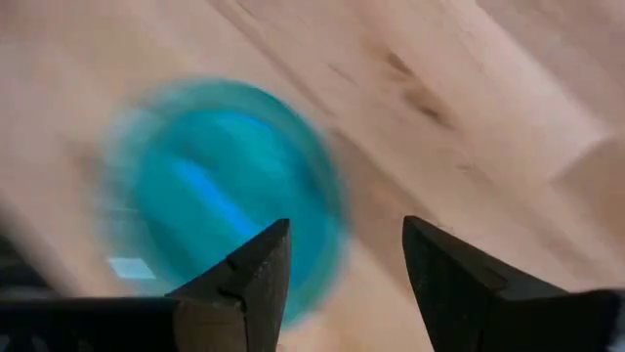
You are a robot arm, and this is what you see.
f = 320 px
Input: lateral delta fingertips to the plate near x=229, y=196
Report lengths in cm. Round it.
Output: 6 cm left
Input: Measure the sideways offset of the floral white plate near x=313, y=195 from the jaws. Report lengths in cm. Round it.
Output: not in this picture
